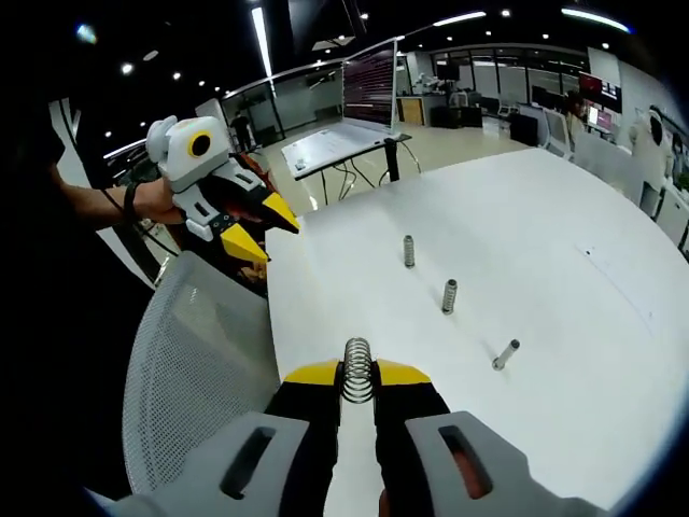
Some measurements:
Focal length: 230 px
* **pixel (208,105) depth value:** 3.785m
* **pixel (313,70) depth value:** 4.110m
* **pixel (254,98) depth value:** 4.227m
